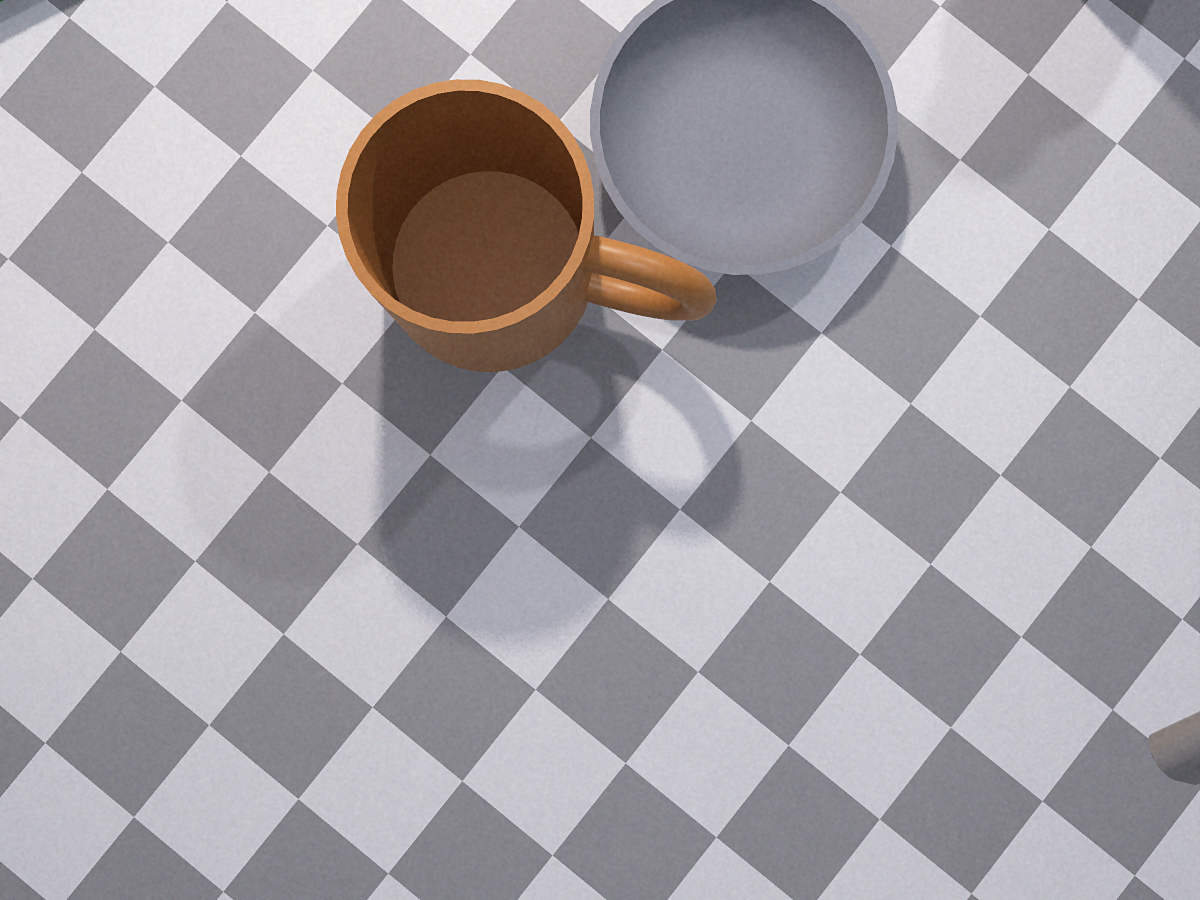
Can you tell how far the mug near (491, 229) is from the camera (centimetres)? 39.3
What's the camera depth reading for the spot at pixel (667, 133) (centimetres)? 39.5
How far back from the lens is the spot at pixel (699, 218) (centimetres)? 39.2
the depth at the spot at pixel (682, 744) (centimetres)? 38.6
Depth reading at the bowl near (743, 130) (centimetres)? 39.5
